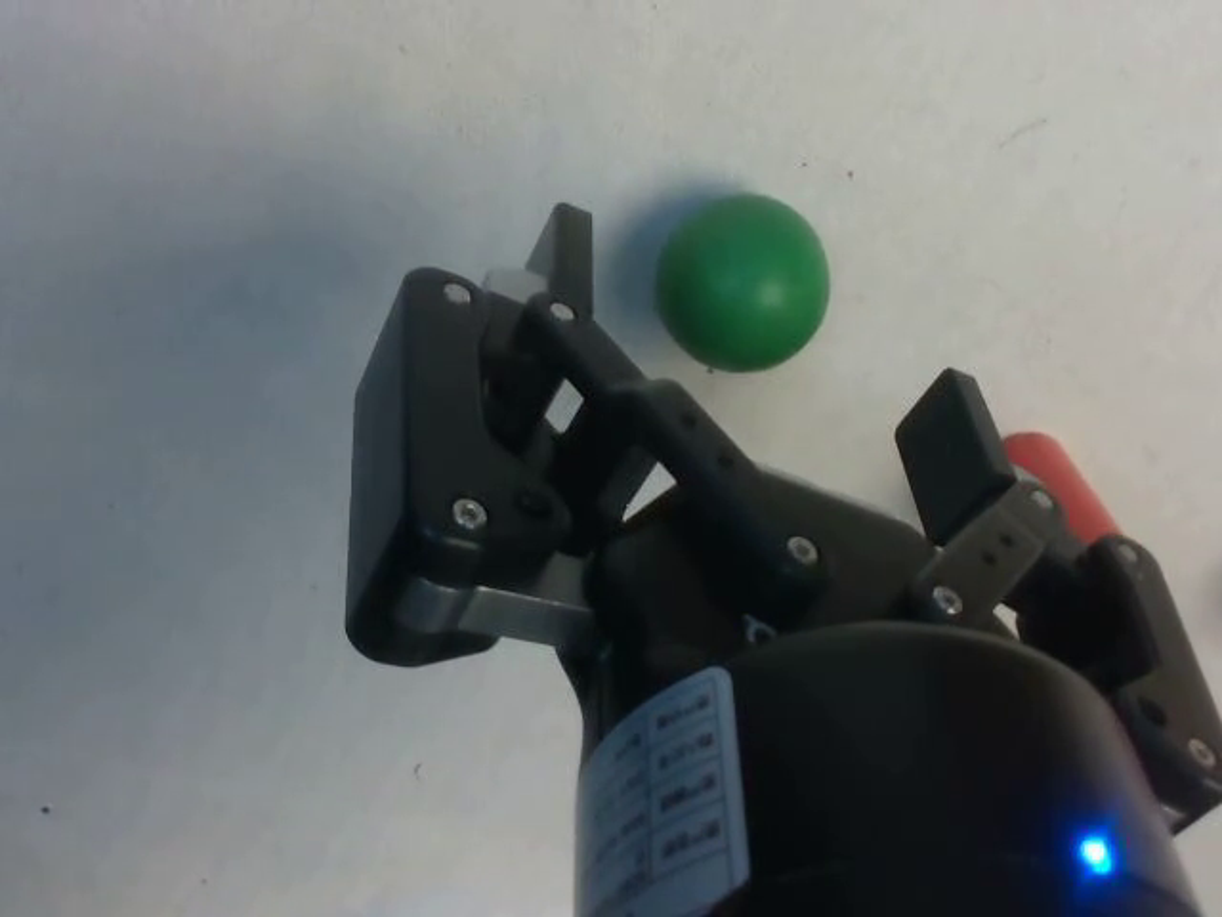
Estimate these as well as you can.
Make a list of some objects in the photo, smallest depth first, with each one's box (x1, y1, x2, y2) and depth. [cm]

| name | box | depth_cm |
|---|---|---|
| green ball | [657, 195, 831, 371] | 27.1 |
| red cylinder | [1004, 432, 1119, 544] | 34.9 |

